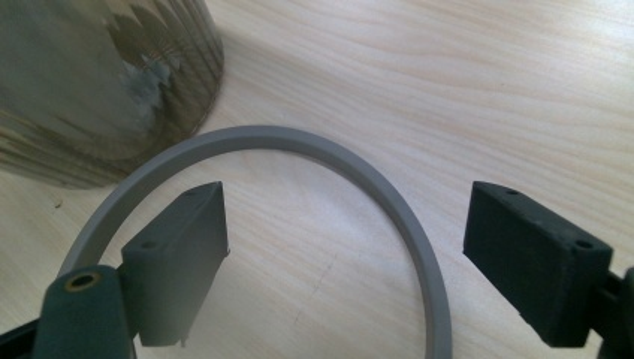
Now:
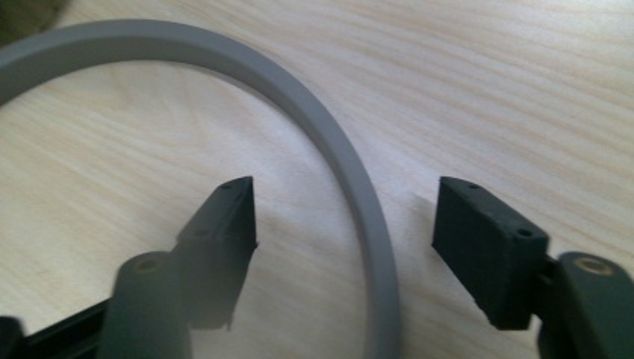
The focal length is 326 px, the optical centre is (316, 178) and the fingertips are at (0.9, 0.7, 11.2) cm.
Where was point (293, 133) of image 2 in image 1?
[371, 204]
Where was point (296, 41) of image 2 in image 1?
[372, 139]
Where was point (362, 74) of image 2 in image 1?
[420, 164]
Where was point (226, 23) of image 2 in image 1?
[322, 125]
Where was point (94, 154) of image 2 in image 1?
[233, 213]
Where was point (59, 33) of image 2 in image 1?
[200, 138]
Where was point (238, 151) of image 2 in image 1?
[333, 216]
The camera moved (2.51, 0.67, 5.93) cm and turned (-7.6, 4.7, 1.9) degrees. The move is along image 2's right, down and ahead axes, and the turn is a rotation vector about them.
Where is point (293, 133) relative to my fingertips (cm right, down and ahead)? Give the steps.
Same point in image 1: (371, 204)
Lens distortion: small
With the camera's turn undone = (371, 204) rotated by (7.6, -4.7, -1.9) degrees = (344, 159)
Disparity in x = 344 − 293 = 51 px
Pixels from centre = 344 − 316 = 28 px
Depth = (focal length × move right − pixels from centre × move ahead) ÷ disparity = (326 × 2.51 − 28 × 5.93) ÷ 51 = (818.26 − 166.04) ÷ 51 = 652.22 ÷ 51 = 12.8 cm
Right of the camera = (x − centre x) × depth ÷ focal length = (293 − 316) × 12.8 ÷ 326 = -0.9 cm
Down from the camera = (y − centre y) × depth ÷ focal length = (133 − 178) × 12.8 ÷ 326 = -1.8 cm
Offset = (right, down, depth) − fingertips = (-0.9, -1.8, 12.8) − (0.9, 0.7, 11.2) = (-1.8, -2.5, 1.6) cm
Between the fingers? no
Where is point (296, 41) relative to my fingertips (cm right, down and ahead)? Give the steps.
Same point in image 1: (372, 139)
Lens distortion: small
With the camera's turn undone = (372, 139) rotated by (7.6, -4.7, -1.9) degrees = (344, 93)
Disparity in y = 93 − 41 = 52 px
Pixels from centre = 93 − 178 = -85 px
Depth = (focal length × move down − pixels from centre × move ahead) ÷ disparity = (326 × 0.67 − (-85) × 5.93) ÷ 52 = (218.42 − (-504.05)) ÷ 52 = 722.47 ÷ 52 = 13.9 cm
Right of the camera = (x − centre x) × depth ÷ focal length = (296 − 316) × 13.9 ÷ 326 = -0.9 cm
Down from the camera = (y − centre y) × depth ÷ focal length = (41 − 178) × 13.9 ÷ 326 = -5.8 cm
Offset = (right, down, depth) − fingertips = (-0.9, -5.8, 13.9) − (0.9, 0.7, 11.2) = (-1.8, -6.5, 2.7) cm
Between the fingers? no
